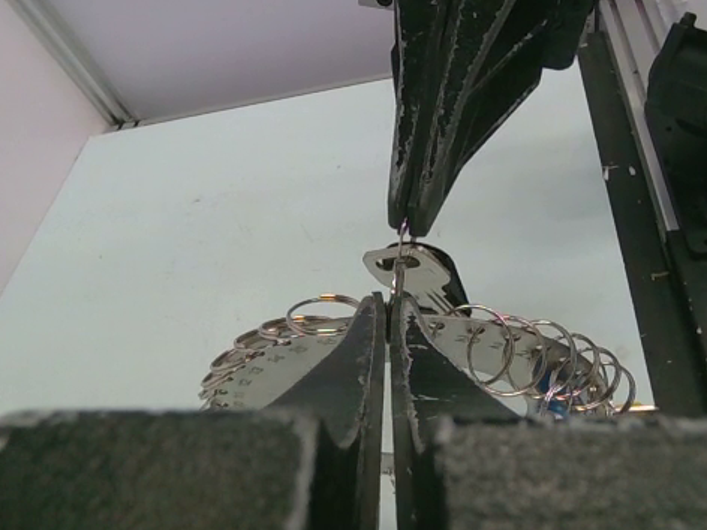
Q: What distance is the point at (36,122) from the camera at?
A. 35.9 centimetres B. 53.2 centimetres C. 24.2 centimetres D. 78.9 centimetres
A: D. 78.9 centimetres
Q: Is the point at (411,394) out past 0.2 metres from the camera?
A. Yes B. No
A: B. No
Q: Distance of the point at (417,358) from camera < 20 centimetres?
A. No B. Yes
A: B. Yes
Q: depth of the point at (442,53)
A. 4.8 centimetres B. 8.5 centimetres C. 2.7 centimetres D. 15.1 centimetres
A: D. 15.1 centimetres
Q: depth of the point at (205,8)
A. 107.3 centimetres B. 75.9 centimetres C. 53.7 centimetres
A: B. 75.9 centimetres
